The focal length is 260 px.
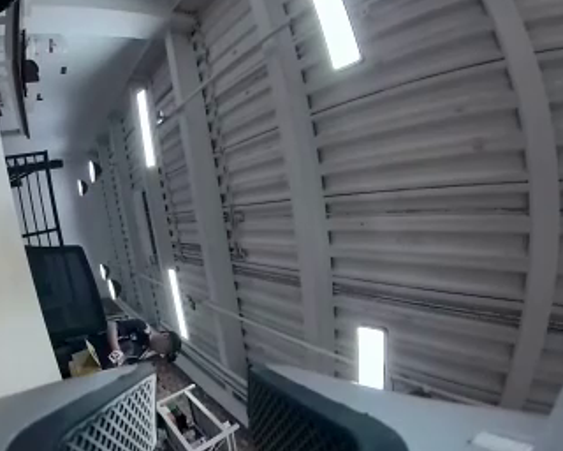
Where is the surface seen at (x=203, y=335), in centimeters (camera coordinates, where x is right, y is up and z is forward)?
(-133.1, -199.0, 438.0)

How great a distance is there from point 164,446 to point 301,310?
2.298 metres

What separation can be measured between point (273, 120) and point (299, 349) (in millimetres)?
2645

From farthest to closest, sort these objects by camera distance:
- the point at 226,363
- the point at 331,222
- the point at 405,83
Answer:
the point at 226,363, the point at 331,222, the point at 405,83

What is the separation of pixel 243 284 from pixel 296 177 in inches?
73.23

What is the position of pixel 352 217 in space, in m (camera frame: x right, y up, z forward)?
(0.635, 0.071, 2.431)

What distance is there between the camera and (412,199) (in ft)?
6.768

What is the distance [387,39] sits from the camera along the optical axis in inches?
74.02

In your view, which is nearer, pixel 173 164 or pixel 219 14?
pixel 219 14

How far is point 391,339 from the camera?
7.622 feet

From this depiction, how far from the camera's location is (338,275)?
2626 millimetres

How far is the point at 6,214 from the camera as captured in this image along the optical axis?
28.9 centimetres

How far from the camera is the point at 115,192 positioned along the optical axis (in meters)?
4.200

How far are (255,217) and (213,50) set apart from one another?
2.324 metres

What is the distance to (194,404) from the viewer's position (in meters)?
2.848

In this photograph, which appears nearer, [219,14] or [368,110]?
[368,110]

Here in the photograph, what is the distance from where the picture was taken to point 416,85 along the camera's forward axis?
185.5cm

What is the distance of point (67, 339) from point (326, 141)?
2.431 meters

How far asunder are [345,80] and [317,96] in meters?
0.308

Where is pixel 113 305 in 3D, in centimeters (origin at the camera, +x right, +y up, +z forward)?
(-310.2, -154.1, 419.2)

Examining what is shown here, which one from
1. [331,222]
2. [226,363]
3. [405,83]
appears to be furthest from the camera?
[226,363]

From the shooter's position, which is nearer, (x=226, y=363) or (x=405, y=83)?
(x=405, y=83)

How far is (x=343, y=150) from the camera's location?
7.751ft
